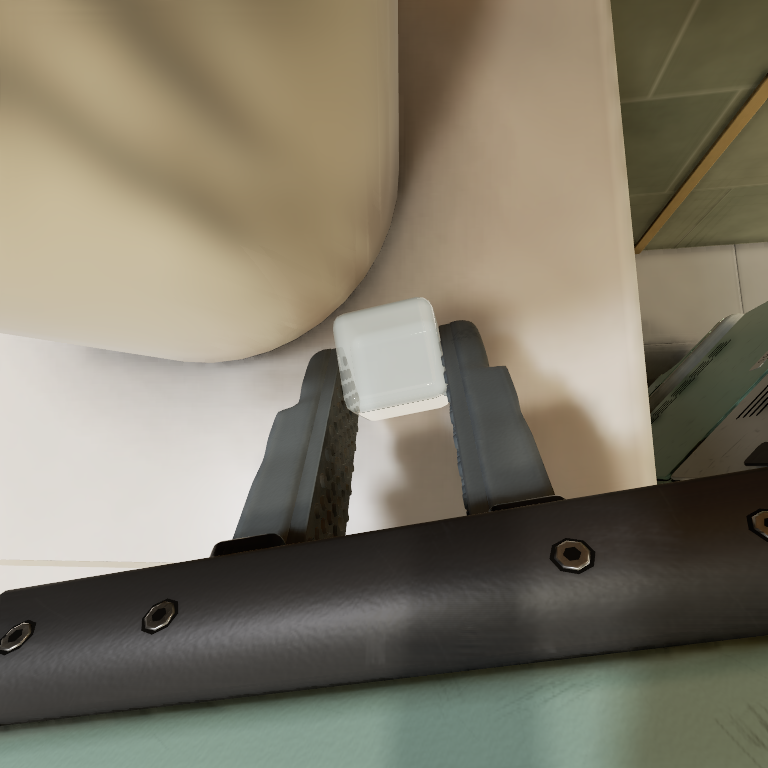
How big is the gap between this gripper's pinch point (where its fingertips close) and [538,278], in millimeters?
68

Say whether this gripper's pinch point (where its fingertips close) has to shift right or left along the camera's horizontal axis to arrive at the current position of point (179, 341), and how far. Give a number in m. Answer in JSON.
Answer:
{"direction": "left", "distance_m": 0.062}

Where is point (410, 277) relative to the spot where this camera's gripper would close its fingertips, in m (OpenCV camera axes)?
(0.006, -0.034, 0.039)

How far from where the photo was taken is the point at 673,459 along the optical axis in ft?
1.73

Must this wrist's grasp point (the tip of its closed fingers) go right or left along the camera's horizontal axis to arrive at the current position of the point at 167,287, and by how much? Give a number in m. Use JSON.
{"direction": "left", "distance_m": 0.049}

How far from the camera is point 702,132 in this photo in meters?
0.67

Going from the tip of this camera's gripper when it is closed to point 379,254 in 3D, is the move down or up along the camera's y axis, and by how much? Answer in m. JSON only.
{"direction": "up", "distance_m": 0.043}

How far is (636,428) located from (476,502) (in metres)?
0.11

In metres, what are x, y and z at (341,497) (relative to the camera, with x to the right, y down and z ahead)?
(-0.009, 0.025, 0.113)

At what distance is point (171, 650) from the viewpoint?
5.9 cm

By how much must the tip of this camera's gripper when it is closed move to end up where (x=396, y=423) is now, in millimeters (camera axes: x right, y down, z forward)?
(0, 20, 31)

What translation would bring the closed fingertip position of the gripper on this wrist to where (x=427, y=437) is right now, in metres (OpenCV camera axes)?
(0.011, 0.025, 0.028)

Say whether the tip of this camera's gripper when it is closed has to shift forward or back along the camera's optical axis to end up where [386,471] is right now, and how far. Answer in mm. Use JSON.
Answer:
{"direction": "forward", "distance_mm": 28}

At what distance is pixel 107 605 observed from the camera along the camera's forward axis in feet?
0.22

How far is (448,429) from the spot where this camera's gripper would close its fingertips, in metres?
0.04

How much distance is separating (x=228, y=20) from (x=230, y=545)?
75 mm

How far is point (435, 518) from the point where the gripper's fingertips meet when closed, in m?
0.06

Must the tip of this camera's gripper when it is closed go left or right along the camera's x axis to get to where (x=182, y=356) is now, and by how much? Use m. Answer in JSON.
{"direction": "left", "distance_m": 0.071}

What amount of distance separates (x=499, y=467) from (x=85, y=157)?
7.6 centimetres

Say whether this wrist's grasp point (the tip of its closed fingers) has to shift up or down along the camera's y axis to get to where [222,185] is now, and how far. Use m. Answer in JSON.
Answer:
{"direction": "up", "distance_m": 0.028}
